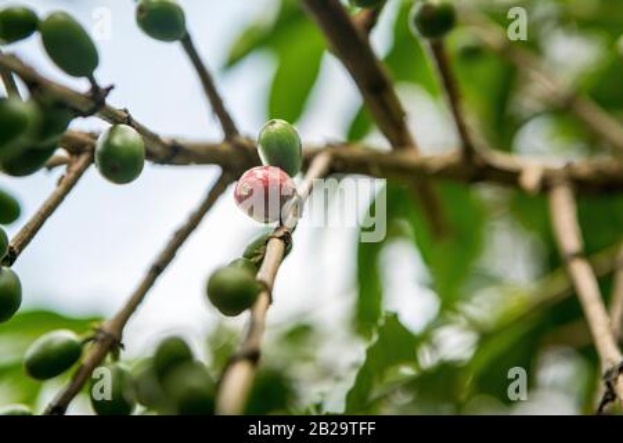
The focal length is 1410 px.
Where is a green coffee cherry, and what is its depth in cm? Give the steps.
Pixel: (69, 44)
Edge pixels: (47, 17), (92, 75)
Span in the image = √((92 − 47)² + (75 − 17)²) = 73 px
Real span ≈ 1.6 cm
Depth = focal length × real span ÷ span in the image = 1410 × 1.6 ÷ 73 = 30.9 cm
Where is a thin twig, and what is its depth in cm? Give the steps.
Pixel: (258, 313)
Edge pixels: (224, 413), (327, 152)
Span in the image = √((327 − 224)² + (413 − 152)²) = 281 px
Real span ≈ 5.2 cm
Depth = focal length × real span ÷ span in the image = 1410 × 5.2 ÷ 281 = 26.1 cm
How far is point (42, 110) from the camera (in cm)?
29.3
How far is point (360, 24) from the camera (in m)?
0.42
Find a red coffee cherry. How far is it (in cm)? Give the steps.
Pixel: (266, 194)
Edge pixels: (236, 188), (295, 198)
Span in the image = √((295 − 236)² + (198 − 188)²) = 60 px
Real span ≈ 1.4 cm
Depth = focal length × real span ÷ span in the image = 1410 × 1.4 ÷ 60 = 32.9 cm
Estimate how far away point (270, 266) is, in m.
0.29
